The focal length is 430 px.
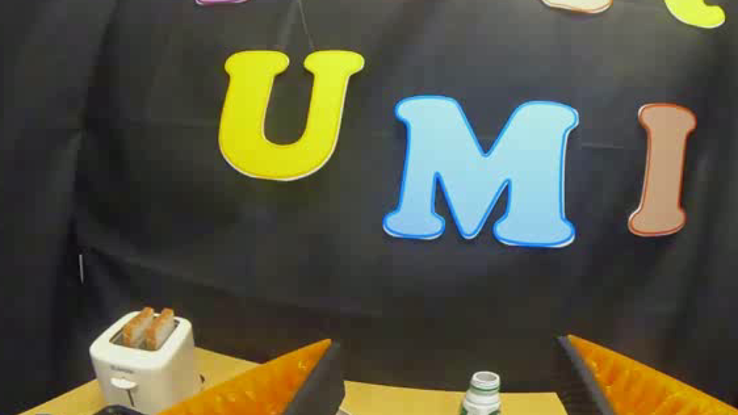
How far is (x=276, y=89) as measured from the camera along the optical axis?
81.2 cm

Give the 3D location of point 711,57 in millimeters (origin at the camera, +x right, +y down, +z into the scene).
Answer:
(674, -345, 612)

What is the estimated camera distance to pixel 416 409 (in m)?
0.700

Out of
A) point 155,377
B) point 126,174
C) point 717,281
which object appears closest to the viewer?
point 155,377

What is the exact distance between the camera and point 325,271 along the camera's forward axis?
809 millimetres

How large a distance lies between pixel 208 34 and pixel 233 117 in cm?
24.3

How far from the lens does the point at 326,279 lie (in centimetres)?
81.0

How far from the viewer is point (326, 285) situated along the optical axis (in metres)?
0.811

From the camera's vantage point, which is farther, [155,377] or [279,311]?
[279,311]

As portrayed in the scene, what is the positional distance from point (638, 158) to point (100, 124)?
47.98 inches

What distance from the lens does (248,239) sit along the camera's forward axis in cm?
84.1

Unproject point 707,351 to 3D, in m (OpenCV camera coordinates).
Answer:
(0.664, 0.364, 0.635)

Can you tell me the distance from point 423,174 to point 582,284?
1.223 ft

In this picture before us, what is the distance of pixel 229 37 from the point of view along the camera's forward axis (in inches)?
32.82

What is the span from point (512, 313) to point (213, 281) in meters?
0.607

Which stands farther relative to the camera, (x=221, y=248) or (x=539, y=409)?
(x=221, y=248)

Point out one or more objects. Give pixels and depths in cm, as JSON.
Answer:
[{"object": "white toaster", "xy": [143, 360], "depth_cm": 50.8}]

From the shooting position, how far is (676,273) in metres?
0.660
